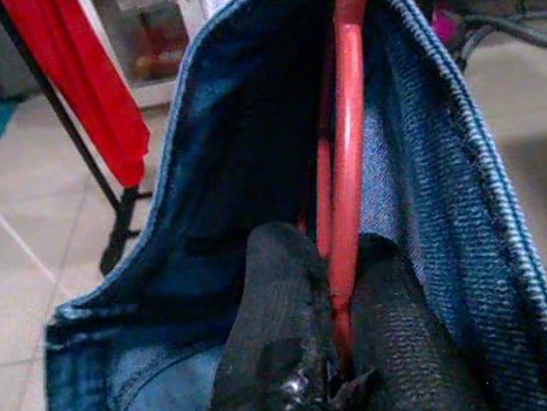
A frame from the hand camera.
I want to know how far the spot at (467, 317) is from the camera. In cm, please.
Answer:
7.2 centimetres.
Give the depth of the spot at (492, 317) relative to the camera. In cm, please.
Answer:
6.6 centimetres.
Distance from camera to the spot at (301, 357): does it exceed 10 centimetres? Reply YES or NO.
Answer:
NO.
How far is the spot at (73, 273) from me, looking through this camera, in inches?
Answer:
41.5 inches.
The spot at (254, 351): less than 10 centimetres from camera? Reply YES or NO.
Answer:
YES.
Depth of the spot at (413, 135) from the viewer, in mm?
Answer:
85 millimetres.
